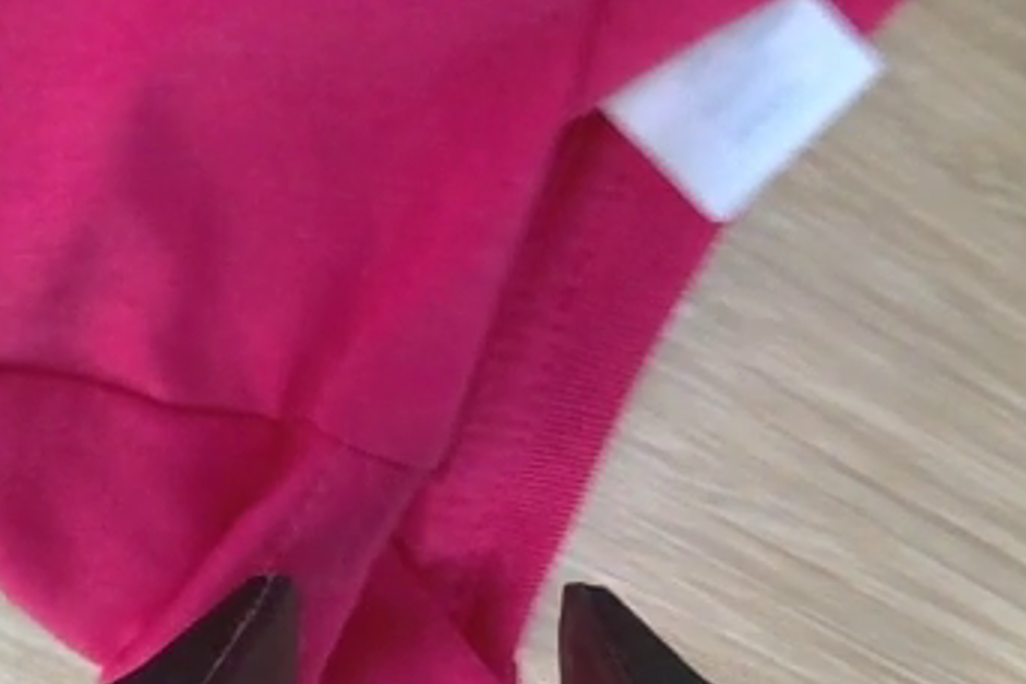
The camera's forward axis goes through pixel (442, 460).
### With the camera at the origin and axes x forward, y right, z up, what are the coordinates of the small white tag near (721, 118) in millimetres?
(140, 33, 41)

